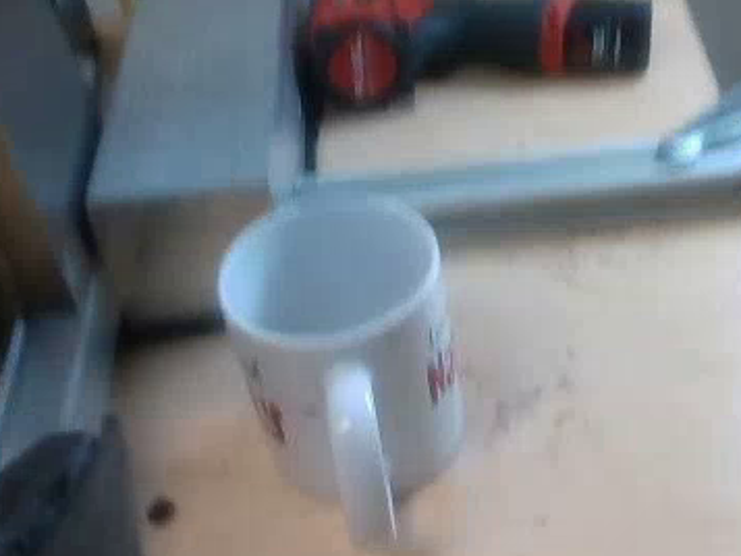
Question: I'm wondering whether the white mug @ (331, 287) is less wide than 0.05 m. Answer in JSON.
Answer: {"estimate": false}

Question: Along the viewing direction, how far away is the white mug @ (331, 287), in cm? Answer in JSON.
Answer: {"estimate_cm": 51.0}

